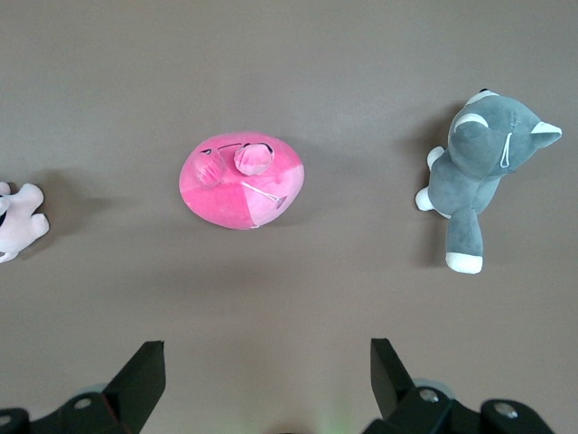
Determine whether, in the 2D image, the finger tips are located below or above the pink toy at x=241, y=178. below
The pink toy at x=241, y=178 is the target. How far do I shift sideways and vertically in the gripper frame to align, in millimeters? left: 53 millimeters, up: 77 millimeters
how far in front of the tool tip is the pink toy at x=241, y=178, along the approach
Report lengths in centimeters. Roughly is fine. 32 centimeters
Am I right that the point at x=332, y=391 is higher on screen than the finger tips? no
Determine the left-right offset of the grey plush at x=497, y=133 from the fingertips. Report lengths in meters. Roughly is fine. right: 0.29 meters
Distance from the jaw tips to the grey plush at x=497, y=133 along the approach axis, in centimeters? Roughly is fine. 31 centimeters
